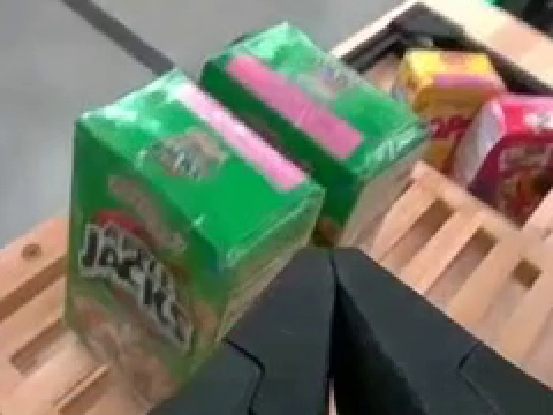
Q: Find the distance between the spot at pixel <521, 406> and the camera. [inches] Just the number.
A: 2.5
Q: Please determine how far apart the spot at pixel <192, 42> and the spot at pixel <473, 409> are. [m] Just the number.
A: 2.075
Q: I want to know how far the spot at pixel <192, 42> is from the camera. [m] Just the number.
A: 2.065
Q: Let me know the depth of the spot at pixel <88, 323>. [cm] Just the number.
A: 29.6
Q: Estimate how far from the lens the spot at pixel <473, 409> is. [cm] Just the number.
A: 6.3
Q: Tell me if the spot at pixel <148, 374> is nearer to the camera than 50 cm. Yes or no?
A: Yes.
